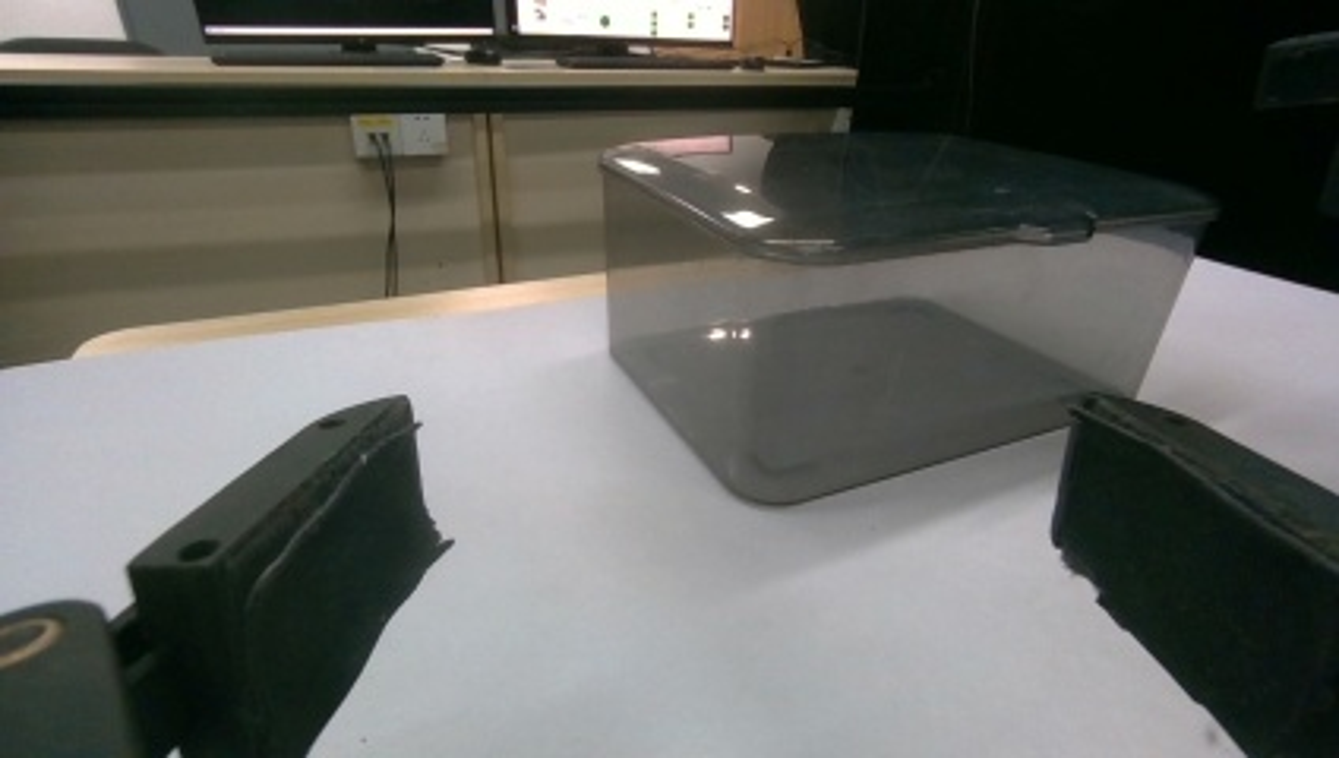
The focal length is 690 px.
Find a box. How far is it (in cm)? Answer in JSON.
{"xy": [882, 298], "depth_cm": 22.5}
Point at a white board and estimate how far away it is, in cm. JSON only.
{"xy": [522, 522], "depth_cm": 24.2}
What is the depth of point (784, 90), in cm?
127.3
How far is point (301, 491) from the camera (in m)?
0.068
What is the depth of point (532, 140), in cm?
146.7
